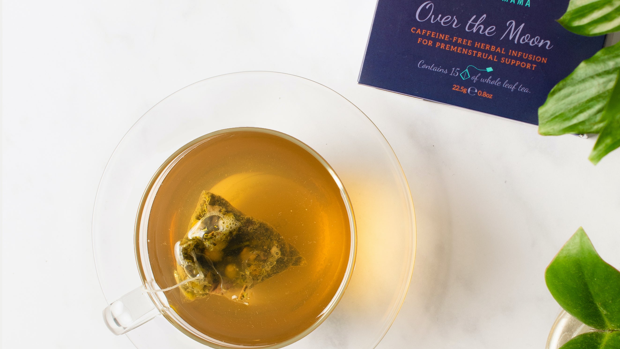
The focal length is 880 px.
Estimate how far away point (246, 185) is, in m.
0.368
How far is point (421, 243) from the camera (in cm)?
39.2
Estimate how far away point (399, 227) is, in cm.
38.1
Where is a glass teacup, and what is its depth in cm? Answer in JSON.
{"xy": [240, 242], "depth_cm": 35.1}
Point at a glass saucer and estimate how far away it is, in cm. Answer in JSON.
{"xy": [361, 189], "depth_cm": 38.2}
